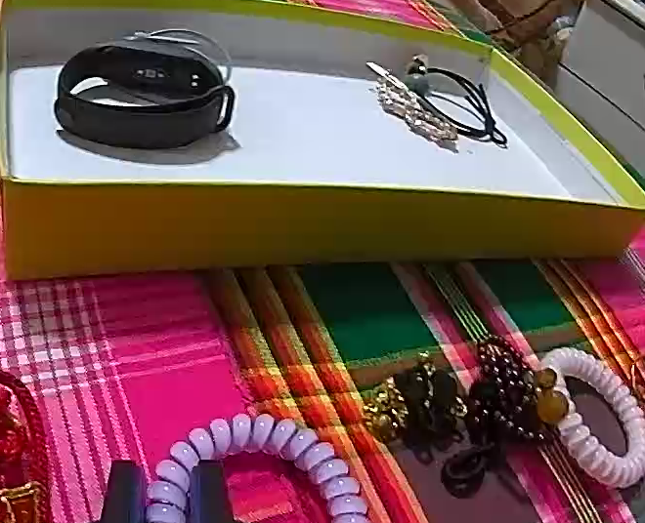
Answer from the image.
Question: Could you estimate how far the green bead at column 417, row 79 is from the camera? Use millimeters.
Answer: 314 mm

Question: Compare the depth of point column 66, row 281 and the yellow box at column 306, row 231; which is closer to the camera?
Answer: point column 66, row 281

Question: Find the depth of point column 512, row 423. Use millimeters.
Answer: 155 mm

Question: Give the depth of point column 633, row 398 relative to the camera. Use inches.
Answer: 7.6 in

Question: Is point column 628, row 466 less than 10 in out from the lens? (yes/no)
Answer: yes

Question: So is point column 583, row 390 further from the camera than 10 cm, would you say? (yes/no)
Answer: yes

